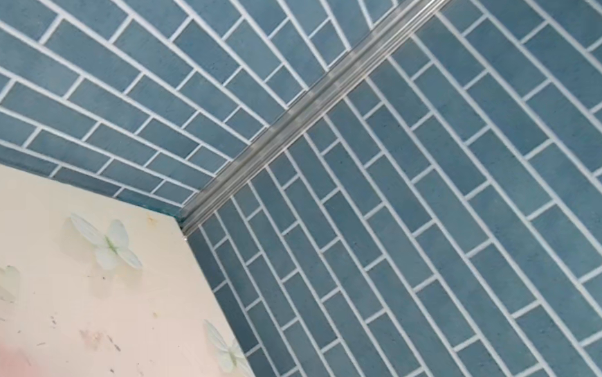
Looking at this photo, is the point at (436,253) farther from the camera than the point at (57,153)? Yes or no? Yes
Looking at this photo, is the point at (575,289) farther from the camera than the point at (223,142)? Yes or no? No
Looking at this photo, is the point at (65,314) farther from the camera than the point at (303,161)? Yes or no? No
Work out how far the point at (333,373) is from the camera's viewpoint. Report lengths in mm. Leave out the unit. 716
What is the distance between the point at (303,161) and the point at (223,142), measured point to point in mm? Leave out the unit. 137
Can you measure the point at (65,314) to the point at (333,373) in mm? Leave out the unit. 435
